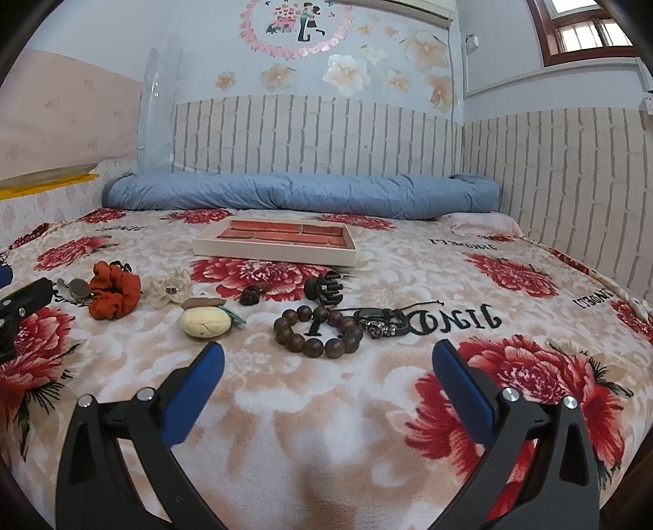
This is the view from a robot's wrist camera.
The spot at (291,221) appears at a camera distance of 0.683 m.
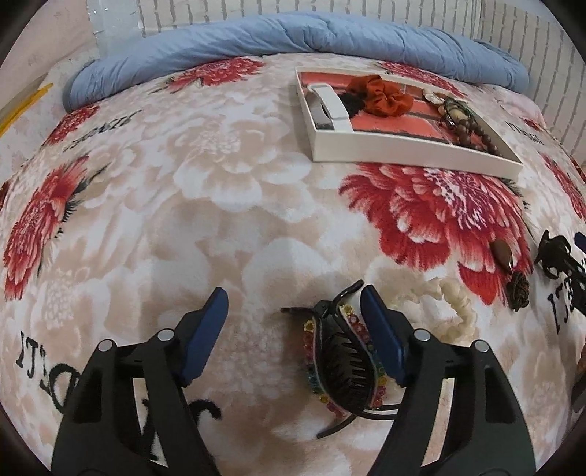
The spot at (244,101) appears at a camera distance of 0.291 m.
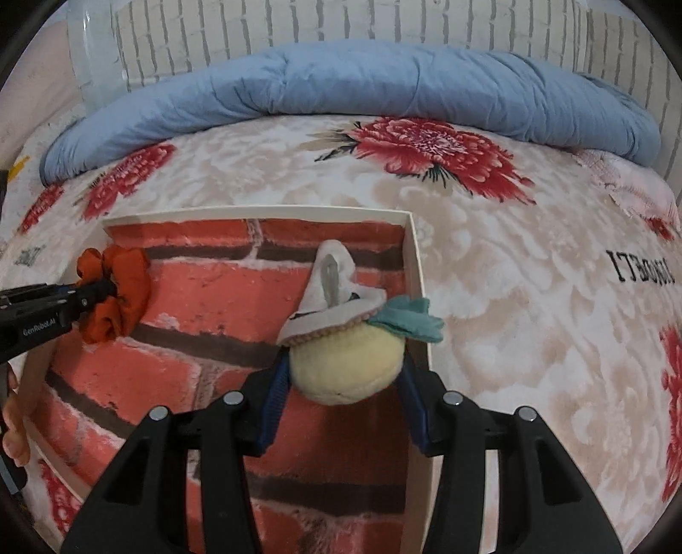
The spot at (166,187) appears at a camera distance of 0.286 m.
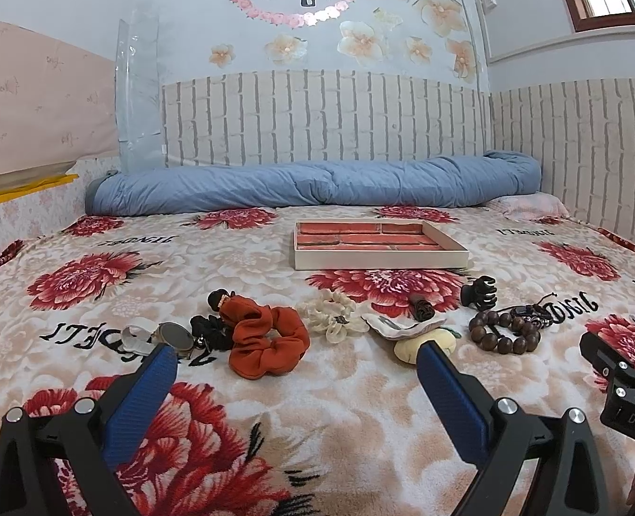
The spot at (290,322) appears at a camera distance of 0.282 m.
